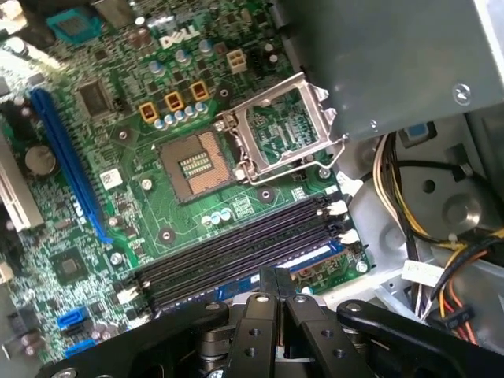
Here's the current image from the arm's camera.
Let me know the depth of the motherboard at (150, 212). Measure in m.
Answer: Its depth is about 0.216 m.
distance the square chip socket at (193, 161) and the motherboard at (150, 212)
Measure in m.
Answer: roughly 0.047 m
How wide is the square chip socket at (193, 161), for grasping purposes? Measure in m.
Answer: Just about 0.039 m.
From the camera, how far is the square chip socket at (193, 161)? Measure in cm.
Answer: I'd estimate 21.3 cm.
